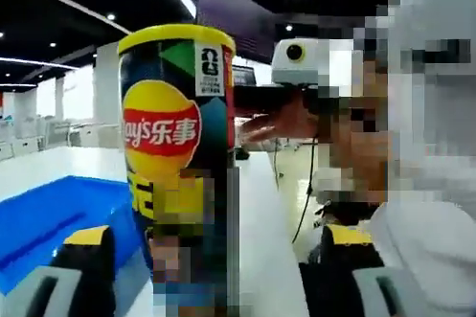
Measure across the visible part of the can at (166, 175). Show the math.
Real size: about 4.9 cm
Endpoints: (127, 175), (228, 175)
Apparent size = 228 - 127 = 101 px
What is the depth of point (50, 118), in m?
1.90
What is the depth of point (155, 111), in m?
0.08
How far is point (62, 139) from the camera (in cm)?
213.6
